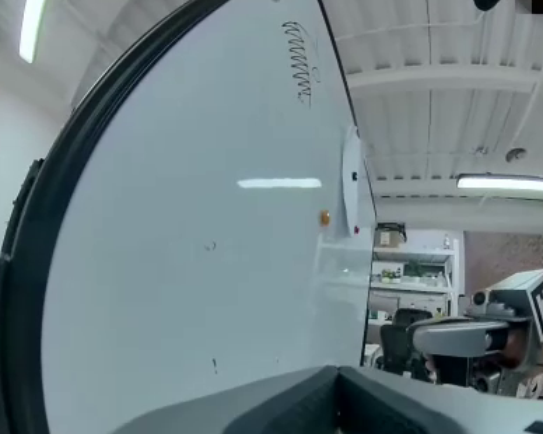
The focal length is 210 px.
Which sits further from the lens, the whiteboard at (186,224) or the spot at pixel (363,427)? -> the whiteboard at (186,224)
quick q: the spot at pixel (511,216) under 84 centimetres from the cam? -> nope
Find the distance between the spot at pixel (410,294) and the whiteboard at (186,224). Round it. -> 295 centimetres
depth from camera for the spot at pixel (269,283)
Round it. -> 28 centimetres
Tell me the distance between the camera and the spot at pixel (512,130). Round it. -> 123 centimetres
What is the depth value of the spot at pixel (410,294)? Round it. -> 223 centimetres
Which is farther away in this picture, the spot at pixel (398,136) or the spot at pixel (202,345)? -> the spot at pixel (398,136)
